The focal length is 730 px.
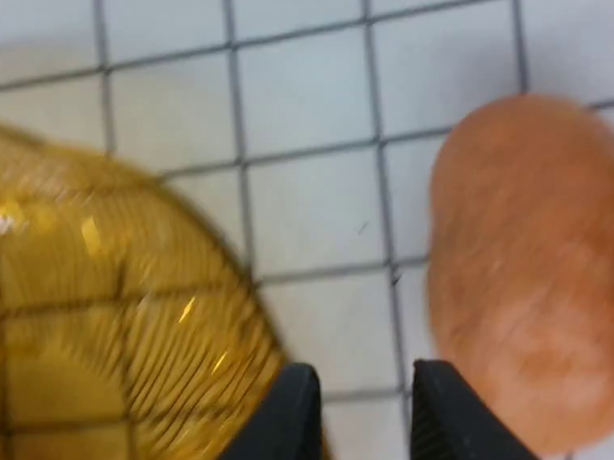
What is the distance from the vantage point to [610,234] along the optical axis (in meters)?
0.163

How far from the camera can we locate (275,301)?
0.241m

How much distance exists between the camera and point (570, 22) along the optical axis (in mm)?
222

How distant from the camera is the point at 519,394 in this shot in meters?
0.171

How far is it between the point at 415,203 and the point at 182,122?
0.278 ft

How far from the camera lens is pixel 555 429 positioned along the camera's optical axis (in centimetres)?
17.1

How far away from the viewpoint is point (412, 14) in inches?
9.23

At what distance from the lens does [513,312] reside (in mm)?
167

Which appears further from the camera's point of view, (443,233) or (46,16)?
(46,16)

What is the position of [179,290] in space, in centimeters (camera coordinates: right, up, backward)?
(-4.2, -2.0, -24.1)

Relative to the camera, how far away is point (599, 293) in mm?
162

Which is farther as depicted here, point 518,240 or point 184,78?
point 184,78

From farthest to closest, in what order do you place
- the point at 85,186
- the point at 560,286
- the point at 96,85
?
the point at 96,85, the point at 85,186, the point at 560,286

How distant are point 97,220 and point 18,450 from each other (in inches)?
3.59

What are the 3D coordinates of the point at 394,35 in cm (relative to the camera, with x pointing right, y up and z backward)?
(2.8, 6.3, -23.5)

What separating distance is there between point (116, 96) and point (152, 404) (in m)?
0.107

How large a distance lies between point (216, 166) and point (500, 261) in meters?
0.113

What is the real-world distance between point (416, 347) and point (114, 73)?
0.460 feet

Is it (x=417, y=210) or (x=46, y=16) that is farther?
(x=46, y=16)

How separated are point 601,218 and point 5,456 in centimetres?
21.5

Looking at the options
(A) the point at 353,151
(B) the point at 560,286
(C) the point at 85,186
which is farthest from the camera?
(A) the point at 353,151

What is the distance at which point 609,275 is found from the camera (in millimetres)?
162

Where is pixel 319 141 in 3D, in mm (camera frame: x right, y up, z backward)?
(4, 29, -240)
